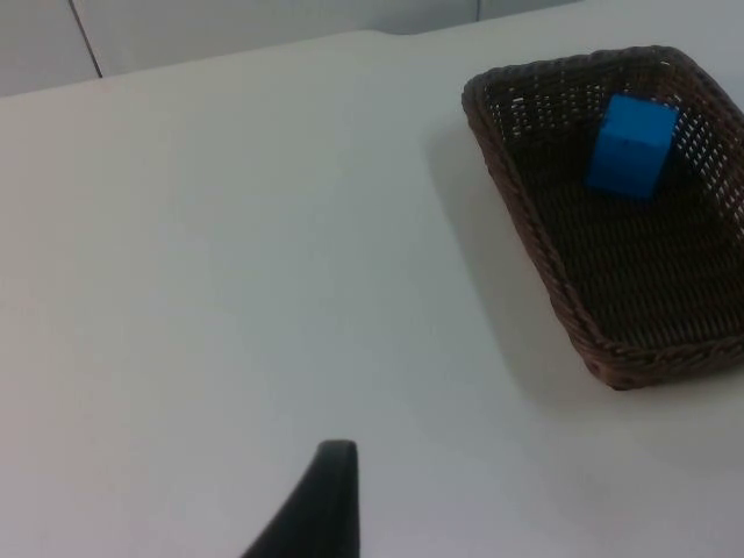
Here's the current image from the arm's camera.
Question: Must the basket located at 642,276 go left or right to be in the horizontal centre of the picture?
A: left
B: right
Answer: A

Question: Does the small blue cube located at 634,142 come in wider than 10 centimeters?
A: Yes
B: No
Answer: B

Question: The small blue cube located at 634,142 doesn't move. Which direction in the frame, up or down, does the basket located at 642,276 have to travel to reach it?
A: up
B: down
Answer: A

